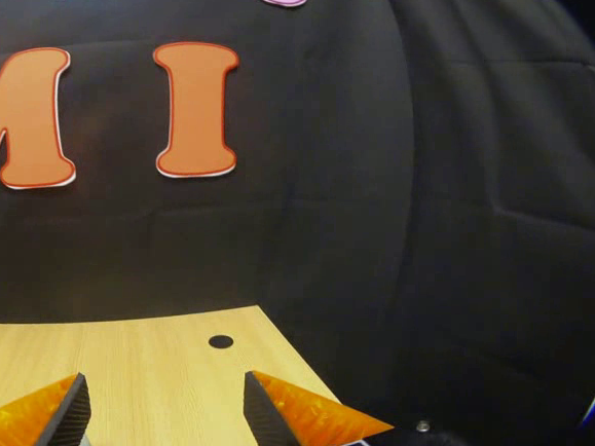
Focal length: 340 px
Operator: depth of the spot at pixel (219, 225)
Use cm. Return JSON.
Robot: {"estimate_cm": 67.4}
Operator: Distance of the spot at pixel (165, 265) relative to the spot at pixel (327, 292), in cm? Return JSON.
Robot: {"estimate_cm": 43.9}
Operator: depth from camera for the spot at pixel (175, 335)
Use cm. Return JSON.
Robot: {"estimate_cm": 62.0}
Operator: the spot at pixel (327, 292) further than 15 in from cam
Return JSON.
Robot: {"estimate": true}
